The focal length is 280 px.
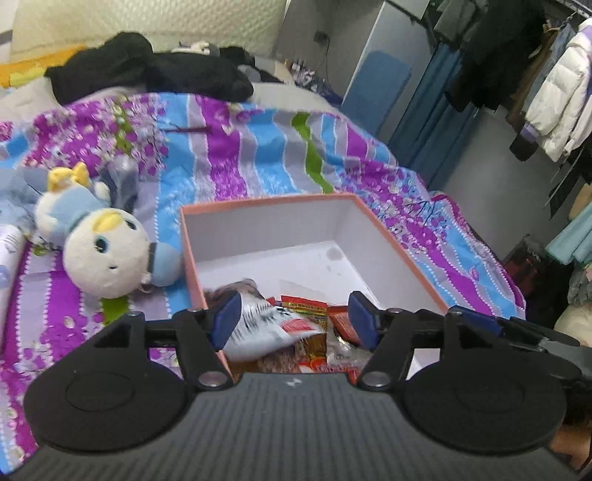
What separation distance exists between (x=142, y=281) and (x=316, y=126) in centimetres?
61.7

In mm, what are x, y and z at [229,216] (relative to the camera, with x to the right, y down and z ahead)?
(-97, -23, 398)

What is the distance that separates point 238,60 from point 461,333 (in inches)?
60.06

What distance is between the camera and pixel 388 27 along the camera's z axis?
1.406m

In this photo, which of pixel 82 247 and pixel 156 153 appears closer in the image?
pixel 82 247

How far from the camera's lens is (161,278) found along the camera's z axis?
34.8 cm

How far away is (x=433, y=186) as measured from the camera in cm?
219.0

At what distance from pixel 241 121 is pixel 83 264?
496 mm

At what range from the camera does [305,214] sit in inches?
18.73

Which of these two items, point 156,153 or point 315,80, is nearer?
point 156,153

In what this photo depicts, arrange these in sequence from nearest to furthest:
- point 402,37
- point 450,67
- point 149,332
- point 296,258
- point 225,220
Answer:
point 149,332, point 225,220, point 296,258, point 402,37, point 450,67

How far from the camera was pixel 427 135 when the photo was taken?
2050 mm

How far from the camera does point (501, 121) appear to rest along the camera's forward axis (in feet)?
5.100

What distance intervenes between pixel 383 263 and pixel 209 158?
1.408 ft

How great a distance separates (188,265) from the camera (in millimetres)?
320

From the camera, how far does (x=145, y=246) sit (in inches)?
13.02

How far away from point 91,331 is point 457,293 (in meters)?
0.706

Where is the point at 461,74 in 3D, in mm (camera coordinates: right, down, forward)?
(791, -748, 976)

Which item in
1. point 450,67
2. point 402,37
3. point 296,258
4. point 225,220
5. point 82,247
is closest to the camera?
point 82,247

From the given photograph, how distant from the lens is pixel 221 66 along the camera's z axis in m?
0.780

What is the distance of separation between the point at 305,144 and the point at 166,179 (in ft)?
1.193

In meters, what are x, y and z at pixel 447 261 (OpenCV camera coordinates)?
(0.387, 0.074, 0.628)

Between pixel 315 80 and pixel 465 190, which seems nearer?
pixel 315 80
